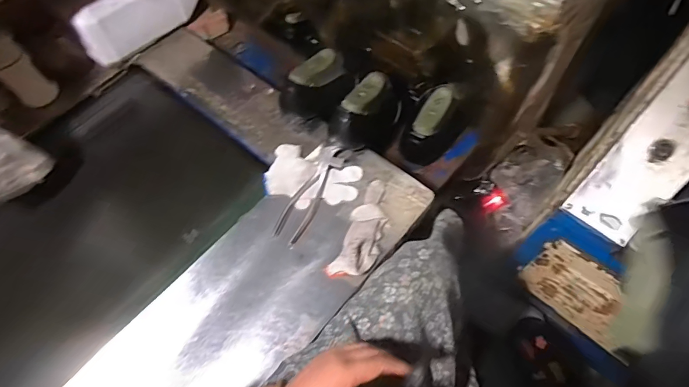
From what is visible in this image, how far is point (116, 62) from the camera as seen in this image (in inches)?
33.89

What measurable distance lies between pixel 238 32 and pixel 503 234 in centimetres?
84.3

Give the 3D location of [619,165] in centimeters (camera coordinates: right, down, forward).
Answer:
(50.6, -5.1, 73.8)

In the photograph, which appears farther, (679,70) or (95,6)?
(95,6)

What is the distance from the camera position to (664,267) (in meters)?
0.33

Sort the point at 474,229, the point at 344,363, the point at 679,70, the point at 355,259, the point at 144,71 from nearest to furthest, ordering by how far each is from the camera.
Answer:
the point at 344,363 → the point at 355,259 → the point at 679,70 → the point at 144,71 → the point at 474,229

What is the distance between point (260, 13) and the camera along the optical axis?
948mm

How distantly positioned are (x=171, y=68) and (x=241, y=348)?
68.9 cm

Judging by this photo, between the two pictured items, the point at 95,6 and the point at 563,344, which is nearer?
the point at 95,6

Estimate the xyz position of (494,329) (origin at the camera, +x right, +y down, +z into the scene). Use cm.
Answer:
(40.6, 36.9, 108.8)

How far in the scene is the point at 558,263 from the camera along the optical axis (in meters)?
0.91

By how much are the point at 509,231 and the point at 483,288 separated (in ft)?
0.55

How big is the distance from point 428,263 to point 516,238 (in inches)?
22.26

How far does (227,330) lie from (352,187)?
29.5 centimetres

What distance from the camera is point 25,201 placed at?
0.78 meters

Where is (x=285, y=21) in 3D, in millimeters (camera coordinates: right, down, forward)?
(-141, -410, 955)

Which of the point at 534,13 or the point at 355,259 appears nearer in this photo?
the point at 534,13

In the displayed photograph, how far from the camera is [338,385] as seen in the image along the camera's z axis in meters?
0.40

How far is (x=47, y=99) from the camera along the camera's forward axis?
875 millimetres

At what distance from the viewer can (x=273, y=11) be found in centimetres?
94.5

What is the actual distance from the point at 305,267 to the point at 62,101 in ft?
2.06

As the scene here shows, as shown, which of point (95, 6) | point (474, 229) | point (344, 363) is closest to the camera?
point (344, 363)

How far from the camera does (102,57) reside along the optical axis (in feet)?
2.73
